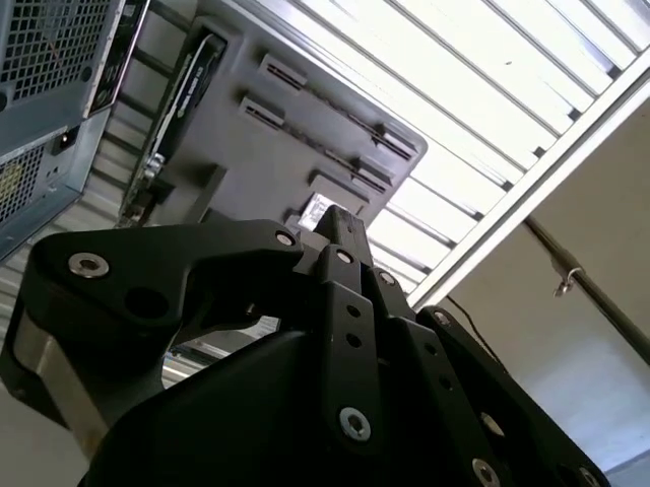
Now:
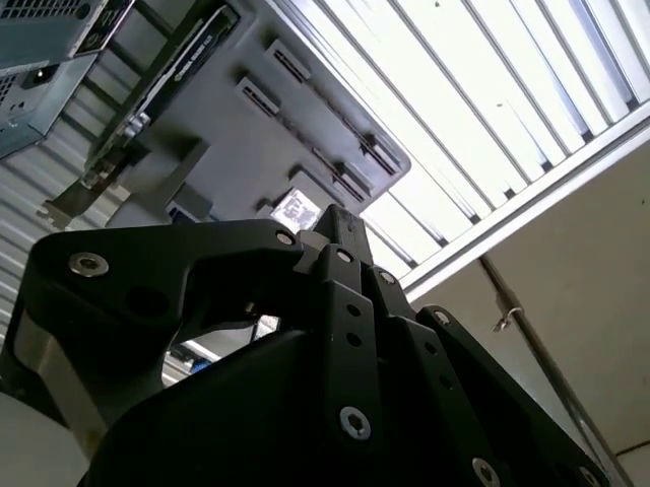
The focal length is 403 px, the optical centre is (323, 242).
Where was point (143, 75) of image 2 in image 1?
[154, 118]
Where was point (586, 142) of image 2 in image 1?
[614, 79]
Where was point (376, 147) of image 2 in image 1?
[386, 136]
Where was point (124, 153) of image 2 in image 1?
[151, 194]
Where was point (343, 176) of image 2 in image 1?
[360, 171]
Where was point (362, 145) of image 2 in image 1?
[372, 137]
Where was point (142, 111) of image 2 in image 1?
[156, 152]
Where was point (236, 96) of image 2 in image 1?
[240, 117]
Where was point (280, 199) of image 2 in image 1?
[305, 206]
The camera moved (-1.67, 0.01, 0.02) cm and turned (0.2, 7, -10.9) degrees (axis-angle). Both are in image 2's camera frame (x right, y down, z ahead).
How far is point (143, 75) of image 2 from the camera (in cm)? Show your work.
In image 1: (154, 118)
Lens distortion: small
Without the rotation = (154, 118) rotated by (-0.2, -7, 10.9) degrees = (122, 76)
Shift in x = 122 - 143 = -21 px
Pixels from centre = 122 - 323 = -201 px
Depth = (focal length × move right - pixels from centre × move ahead) / shift = (403 × (-1.67) - (-201) × 0.02) / (-21) = (-673.01 - (-4.02)) / (-21) = -668.99 / (-21) = 31.9 cm
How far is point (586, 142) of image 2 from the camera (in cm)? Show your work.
In image 1: (614, 79)
Lens distortion: small
Without the rotation = (614, 79) rotated by (-0.2, -7, 10.9) degrees = (567, 142)
Shift in x = 567 - 586 = -19 px
Pixels from centre = 567 - 323 = 244 px
Depth = (focal length × move right - pixels from centre × move ahead) / shift = (403 × (-1.67) - 244 × 0.02) / (-19) = (-673.01 - 4.88) / (-19) = -677.89 / (-19) = 35.7 cm
